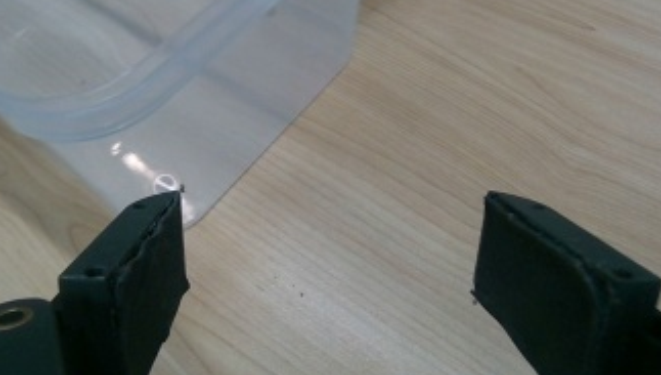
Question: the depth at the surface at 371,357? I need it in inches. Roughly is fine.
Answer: About 7 in.

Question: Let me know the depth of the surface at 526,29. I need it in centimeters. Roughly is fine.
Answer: About 29 cm.

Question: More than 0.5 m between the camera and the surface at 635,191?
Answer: No.

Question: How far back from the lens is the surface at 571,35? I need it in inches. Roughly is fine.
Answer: About 11 in.

